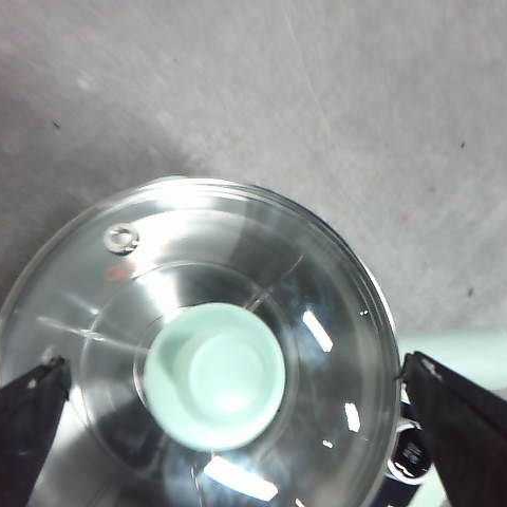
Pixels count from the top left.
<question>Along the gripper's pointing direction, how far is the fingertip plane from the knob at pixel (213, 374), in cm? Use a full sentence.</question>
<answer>Projected onto the approach axis, the distance from the fingertips to the knob at pixel (213, 374) comes to 1.7 cm.</answer>
